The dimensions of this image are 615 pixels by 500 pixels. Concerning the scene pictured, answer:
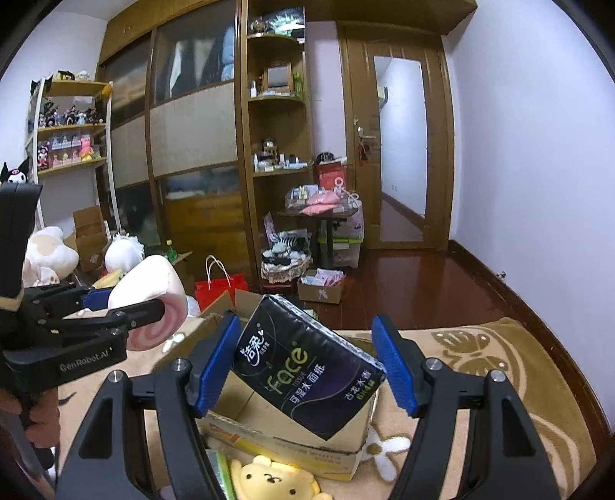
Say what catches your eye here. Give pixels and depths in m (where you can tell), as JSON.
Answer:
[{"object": "yellow plush", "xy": [273, 481]}, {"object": "black tissue pack", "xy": [308, 369], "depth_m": 0.089}]

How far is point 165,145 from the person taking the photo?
1183 millimetres

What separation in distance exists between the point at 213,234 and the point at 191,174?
42.3 cm

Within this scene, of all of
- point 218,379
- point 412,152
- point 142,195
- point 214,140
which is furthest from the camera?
point 412,152

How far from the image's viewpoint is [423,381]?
0.07 meters

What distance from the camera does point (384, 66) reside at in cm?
137.9

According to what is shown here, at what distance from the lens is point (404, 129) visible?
158.8 centimetres

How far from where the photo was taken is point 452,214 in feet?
5.79

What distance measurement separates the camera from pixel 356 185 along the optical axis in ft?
5.77

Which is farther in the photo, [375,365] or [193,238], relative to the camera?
[193,238]

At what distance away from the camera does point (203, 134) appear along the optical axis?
3.770ft

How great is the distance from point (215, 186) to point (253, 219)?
1.163 ft

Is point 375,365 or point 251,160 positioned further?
point 251,160

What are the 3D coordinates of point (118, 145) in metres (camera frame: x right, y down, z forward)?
(-1.394, -0.814, 1.199)

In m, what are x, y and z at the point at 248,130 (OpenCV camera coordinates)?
(-0.312, -0.666, 1.121)

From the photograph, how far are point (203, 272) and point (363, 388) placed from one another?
163.2 centimetres

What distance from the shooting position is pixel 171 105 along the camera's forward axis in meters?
1.08

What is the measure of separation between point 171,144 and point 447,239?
2266mm
